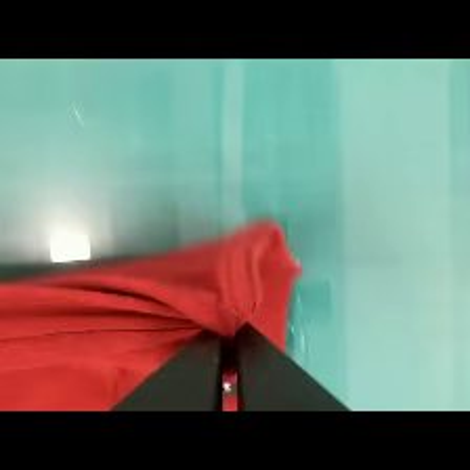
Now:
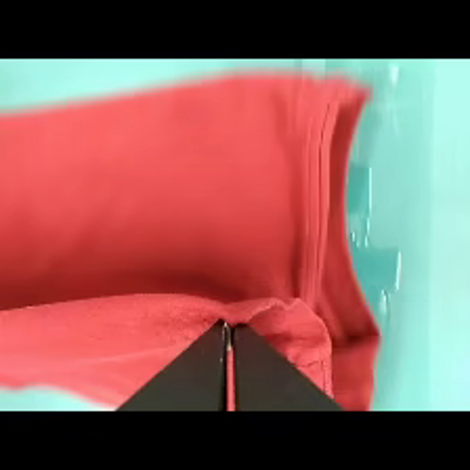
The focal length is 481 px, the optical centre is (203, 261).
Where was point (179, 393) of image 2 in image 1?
on the gripper
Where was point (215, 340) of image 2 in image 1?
on the gripper
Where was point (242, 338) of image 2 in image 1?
on the gripper
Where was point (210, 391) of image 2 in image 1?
on the gripper
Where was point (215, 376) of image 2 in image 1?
on the gripper
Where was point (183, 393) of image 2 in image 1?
on the gripper
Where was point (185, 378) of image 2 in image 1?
on the gripper
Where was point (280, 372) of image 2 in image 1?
on the gripper
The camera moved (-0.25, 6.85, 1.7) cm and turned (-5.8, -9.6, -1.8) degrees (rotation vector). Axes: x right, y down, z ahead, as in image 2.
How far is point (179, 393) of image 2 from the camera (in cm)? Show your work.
Match in image 1: it moves with the camera, so can't triangulate
Depth by eye ≈ 11.1 cm
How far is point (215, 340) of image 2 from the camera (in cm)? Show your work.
Match in image 1: it moves with the camera, so can't triangulate
Depth by eye ≈ 14.6 cm
